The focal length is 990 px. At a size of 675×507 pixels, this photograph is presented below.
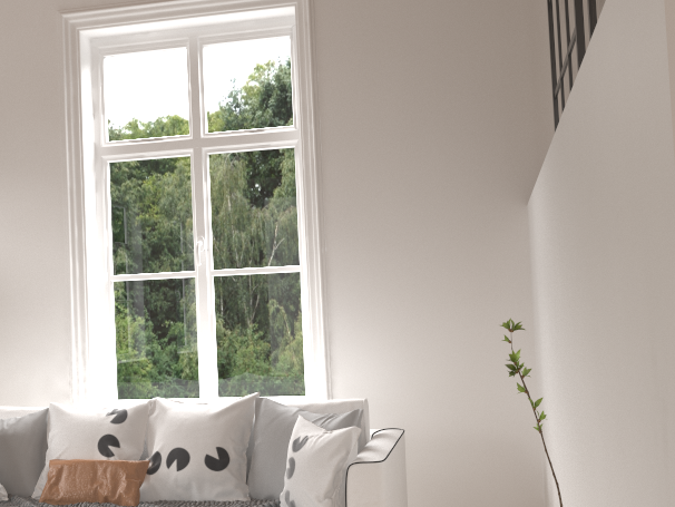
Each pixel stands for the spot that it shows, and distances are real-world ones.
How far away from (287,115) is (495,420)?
168 cm

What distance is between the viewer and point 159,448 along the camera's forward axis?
370cm

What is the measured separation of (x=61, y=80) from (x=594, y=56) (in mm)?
3536

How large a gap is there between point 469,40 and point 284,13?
0.88 meters

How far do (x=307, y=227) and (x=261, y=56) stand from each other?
90 cm

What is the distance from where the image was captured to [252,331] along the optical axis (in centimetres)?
465

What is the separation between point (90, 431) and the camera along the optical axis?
12.4 feet

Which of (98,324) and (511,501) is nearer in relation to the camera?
(511,501)

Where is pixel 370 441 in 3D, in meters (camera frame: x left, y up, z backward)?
(-0.12, -0.70, -3.67)

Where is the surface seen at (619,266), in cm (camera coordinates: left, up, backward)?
(-39, -2, -140)

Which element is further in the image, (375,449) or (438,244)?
(438,244)

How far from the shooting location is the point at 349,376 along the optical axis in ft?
14.3

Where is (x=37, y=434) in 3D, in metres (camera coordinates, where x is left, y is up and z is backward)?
(1.21, -0.73, -3.89)

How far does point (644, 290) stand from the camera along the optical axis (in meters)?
1.19

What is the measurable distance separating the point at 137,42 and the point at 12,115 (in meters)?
0.70

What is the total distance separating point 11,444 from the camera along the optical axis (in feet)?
12.6

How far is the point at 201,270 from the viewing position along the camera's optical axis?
4665mm

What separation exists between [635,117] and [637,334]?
0.27 meters

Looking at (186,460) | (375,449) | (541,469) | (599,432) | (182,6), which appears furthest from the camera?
(182,6)

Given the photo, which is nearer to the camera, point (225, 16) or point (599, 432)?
point (599, 432)

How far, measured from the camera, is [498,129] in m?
4.32

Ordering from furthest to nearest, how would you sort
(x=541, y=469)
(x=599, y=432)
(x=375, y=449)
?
(x=541, y=469) > (x=375, y=449) > (x=599, y=432)

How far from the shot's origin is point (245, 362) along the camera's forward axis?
4646mm
